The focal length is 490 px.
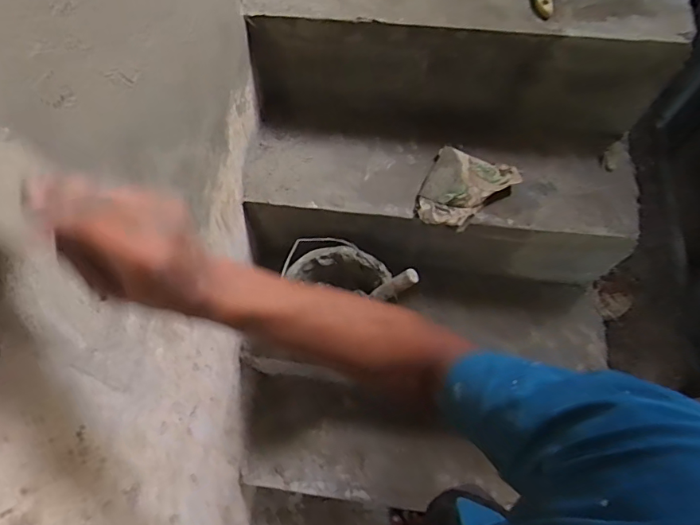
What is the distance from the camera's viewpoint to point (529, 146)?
1107mm

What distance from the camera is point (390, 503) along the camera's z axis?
127.8 centimetres

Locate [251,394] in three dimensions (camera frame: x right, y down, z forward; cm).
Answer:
(-26.6, 35.6, 133.1)

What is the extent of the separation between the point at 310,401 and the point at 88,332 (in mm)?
874

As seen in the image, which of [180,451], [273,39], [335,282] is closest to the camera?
[180,451]

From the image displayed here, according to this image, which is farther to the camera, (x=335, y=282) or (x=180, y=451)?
(x=335, y=282)

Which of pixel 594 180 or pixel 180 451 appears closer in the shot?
pixel 180 451

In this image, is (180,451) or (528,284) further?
(528,284)

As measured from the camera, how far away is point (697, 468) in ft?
0.783

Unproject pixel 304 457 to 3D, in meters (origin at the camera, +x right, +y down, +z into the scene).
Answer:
(-0.122, 0.520, 1.311)

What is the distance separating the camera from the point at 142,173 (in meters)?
0.646

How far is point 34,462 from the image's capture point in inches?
19.21

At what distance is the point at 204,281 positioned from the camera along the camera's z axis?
0.394 metres

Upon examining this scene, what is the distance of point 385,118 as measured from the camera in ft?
3.654

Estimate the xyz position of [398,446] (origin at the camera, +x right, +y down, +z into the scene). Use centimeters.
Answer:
(13.1, 49.2, 131.5)

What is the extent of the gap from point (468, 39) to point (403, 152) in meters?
0.263

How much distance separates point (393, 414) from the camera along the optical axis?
1.332m

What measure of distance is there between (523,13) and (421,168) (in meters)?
0.350

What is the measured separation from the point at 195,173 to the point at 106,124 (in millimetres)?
236

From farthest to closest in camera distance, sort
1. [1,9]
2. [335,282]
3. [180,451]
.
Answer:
[335,282], [180,451], [1,9]

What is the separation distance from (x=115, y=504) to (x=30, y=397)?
0.841 ft

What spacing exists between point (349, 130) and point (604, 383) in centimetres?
90.5

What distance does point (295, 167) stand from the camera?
3.553 ft
